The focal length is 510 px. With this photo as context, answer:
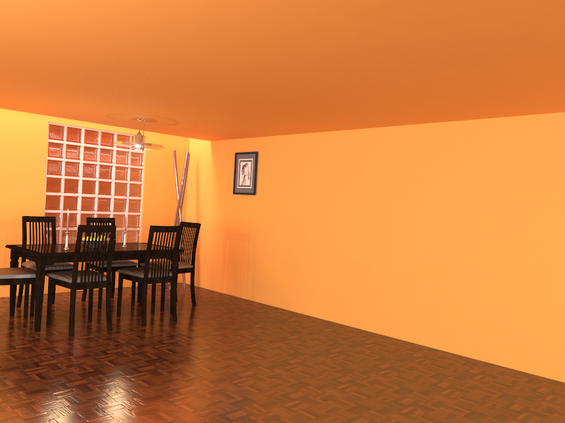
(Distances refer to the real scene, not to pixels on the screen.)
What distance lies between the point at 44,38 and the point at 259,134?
2.90 m

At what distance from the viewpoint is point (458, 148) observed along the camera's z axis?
3749 mm

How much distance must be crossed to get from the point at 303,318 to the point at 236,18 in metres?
3.23

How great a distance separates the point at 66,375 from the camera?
2840mm

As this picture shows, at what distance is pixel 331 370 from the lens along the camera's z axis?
3.20 metres

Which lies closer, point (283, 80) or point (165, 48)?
point (165, 48)

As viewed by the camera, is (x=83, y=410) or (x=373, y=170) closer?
(x=83, y=410)

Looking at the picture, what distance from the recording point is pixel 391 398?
2768 millimetres

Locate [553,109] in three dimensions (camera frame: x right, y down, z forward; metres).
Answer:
(1.70, -0.64, 3.18)

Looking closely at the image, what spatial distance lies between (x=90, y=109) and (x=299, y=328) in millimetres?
2488

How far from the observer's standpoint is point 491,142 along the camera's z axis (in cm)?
358

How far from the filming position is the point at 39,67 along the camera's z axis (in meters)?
2.83

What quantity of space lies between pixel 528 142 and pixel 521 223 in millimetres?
546

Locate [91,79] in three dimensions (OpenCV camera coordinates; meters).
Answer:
(-1.14, -0.79, 3.04)

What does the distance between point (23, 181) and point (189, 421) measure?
11.5 ft

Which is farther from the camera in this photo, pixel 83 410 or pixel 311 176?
pixel 311 176

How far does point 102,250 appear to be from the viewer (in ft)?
12.4

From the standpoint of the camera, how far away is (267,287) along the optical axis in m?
5.15

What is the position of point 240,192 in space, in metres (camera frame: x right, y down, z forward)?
(-0.45, -0.21, 5.47)

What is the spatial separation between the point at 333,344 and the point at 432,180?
146 cm

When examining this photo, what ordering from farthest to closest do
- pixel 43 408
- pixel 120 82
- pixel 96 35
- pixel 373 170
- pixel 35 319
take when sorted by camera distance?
pixel 373 170
pixel 35 319
pixel 120 82
pixel 43 408
pixel 96 35

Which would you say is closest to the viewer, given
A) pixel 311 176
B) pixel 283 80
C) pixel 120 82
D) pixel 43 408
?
pixel 43 408

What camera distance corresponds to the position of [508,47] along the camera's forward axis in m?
2.06
